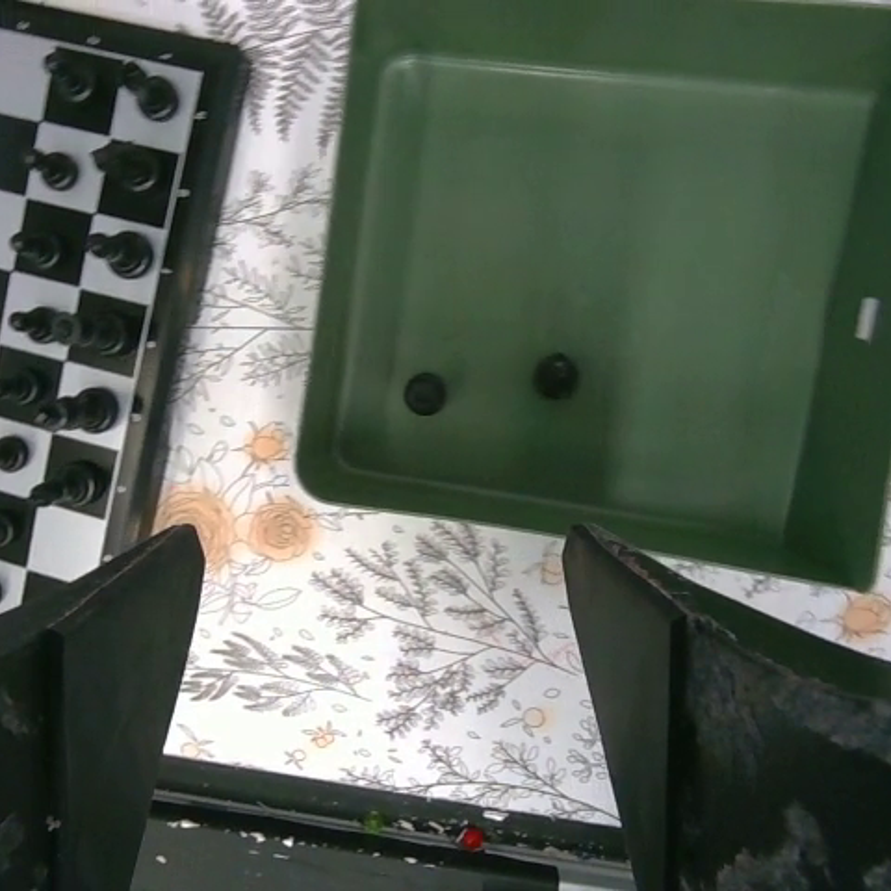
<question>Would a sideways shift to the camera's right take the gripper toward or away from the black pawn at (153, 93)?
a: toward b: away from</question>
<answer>b</answer>
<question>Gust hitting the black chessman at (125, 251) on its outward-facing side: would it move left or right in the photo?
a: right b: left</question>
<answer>a</answer>
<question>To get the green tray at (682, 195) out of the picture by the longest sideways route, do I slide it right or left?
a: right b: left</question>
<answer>b</answer>
